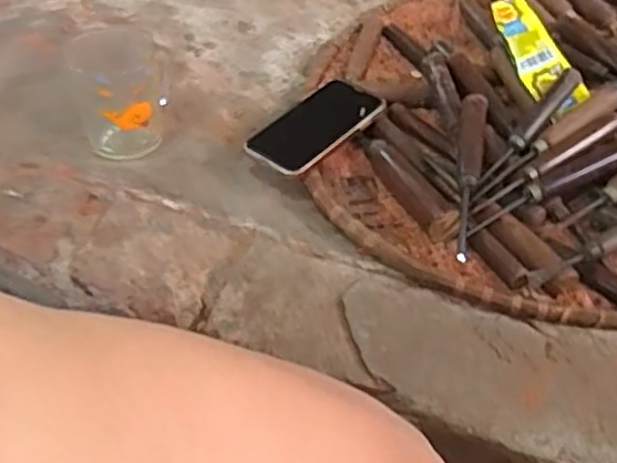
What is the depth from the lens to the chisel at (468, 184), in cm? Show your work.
Opposite edges: (474, 94), (461, 262)
Real size across the line of sight ≈ 15.0 cm
Size in pixels = √((474 - 461)² + (262 - 94)²) = 169 px
Focal length ≈ 690 px
Depth = focal length × real size / size in pixels = 690 × 15.0 / 169 = 61.2 cm
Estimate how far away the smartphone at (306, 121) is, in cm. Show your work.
Opposite edges: (267, 165), (366, 90)
Real size across the line of sight ≈ 11.9 cm
Size in pixels = √((366 - 267)² + (165 - 90)²) = 124 px
Depth = focal length × real size / size in pixels = 690 × 11.9 / 124 = 66.2 cm
